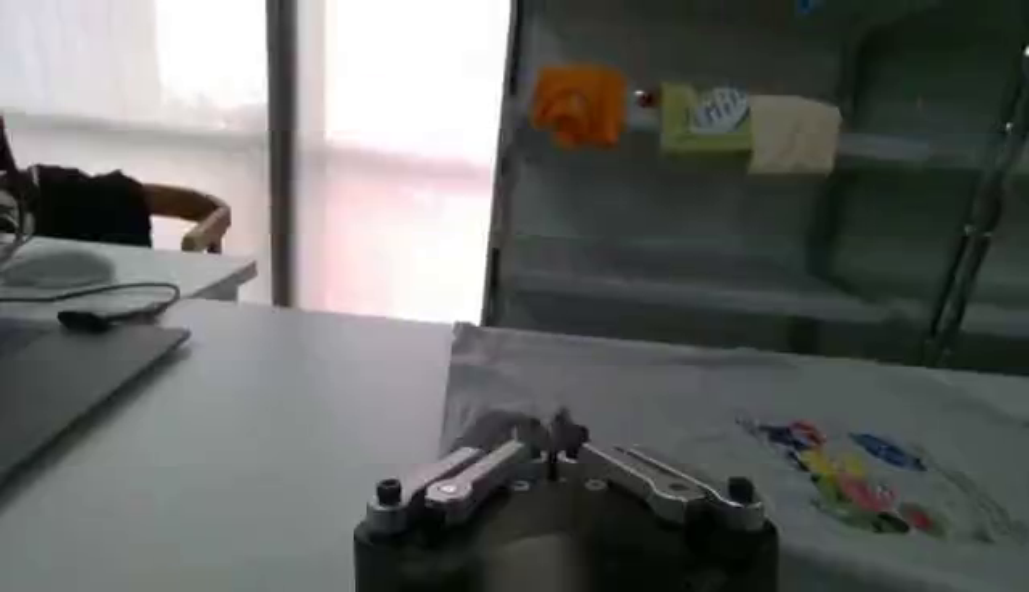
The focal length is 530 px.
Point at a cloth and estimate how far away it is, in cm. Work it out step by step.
Position in the image: (581, 95)
Edges: (532, 106), (626, 106)
Span in pixels = 626 − 532 = 94 px
Real span ≈ 18.8 cm
Distance from the camera = focal length × real span / span in pixels = 530 × 18.8 / 94 = 106.0 cm
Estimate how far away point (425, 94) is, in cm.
159.7
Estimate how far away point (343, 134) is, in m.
1.645
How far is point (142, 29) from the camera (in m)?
1.582
